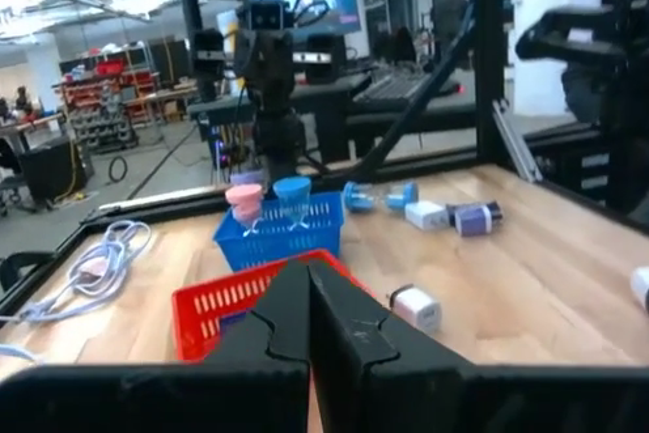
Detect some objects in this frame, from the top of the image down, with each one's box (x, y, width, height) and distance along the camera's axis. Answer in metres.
- red plastic basket: [96, 60, 28, 16]; 4.749 m
- black keyboard: [349, 72, 110, 42]; 1.045 m
- blue dumbbell: [343, 182, 33, 30]; 0.633 m
- blue dumbbell: [385, 182, 34, 30]; 0.590 m
- blue plastic basket: [213, 192, 131, 80]; 0.474 m
- white small box: [404, 201, 46, 31]; 0.532 m
- red plastic basket: [173, 250, 192, 112]; 0.392 m

